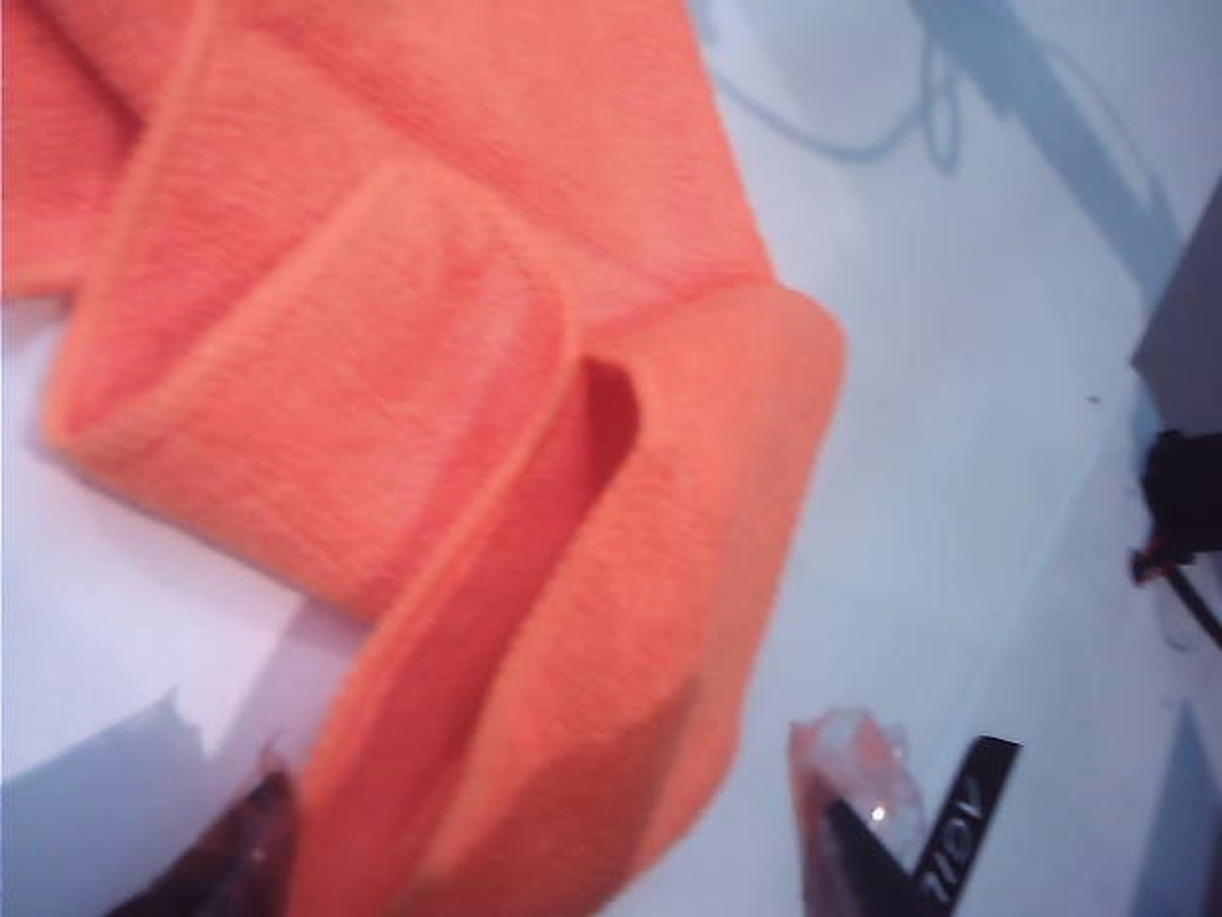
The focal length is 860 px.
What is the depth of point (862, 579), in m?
0.251
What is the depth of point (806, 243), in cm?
25.2
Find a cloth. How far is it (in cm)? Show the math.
Pixel: (434, 329)
Edges: (71, 458), (810, 458)
Size in pixels = 810 − 71 = 739 px
Actual size ≈ 12.8 cm
Depth = focal length × actual size / size in pixels = 860 × 12.8 / 739 = 14.9 cm
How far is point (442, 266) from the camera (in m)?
0.138
